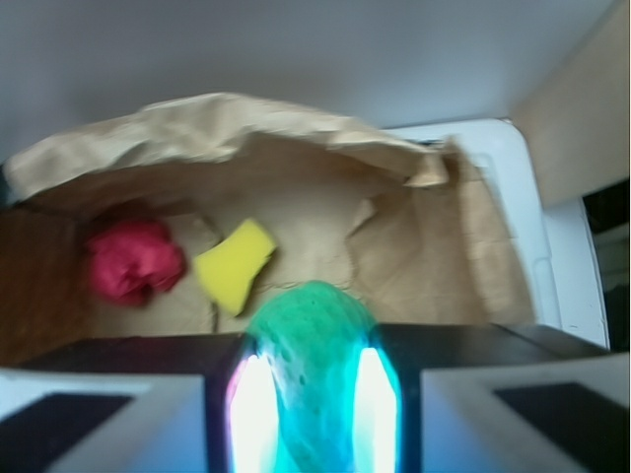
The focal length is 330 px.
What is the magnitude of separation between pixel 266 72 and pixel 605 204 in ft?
0.896

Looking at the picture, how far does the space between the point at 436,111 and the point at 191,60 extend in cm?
17.5

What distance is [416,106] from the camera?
230 mm

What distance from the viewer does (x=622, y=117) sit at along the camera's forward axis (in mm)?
159

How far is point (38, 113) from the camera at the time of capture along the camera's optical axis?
0.608 ft

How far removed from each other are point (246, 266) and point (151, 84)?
121 millimetres

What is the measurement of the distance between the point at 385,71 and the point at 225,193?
0.438 ft

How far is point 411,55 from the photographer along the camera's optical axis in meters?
0.183

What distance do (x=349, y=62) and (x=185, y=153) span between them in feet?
0.370

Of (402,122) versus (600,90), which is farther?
(402,122)

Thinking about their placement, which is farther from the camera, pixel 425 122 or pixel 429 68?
pixel 425 122

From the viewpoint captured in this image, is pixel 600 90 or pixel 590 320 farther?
pixel 590 320

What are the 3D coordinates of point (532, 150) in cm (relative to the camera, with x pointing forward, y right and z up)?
(24.1, 18.1, 7.0)

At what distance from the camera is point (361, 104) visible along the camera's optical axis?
22.1cm

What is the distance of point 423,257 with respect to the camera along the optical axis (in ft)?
0.740

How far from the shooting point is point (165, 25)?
0.145 metres

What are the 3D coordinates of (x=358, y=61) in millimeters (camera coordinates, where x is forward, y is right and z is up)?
(184, 34, 103)

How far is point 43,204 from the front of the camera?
17.9 cm

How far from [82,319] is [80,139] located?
16.0 centimetres

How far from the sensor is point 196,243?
23.7 centimetres

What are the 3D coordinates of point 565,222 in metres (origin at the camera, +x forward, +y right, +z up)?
(0.235, 0.203, 0.014)
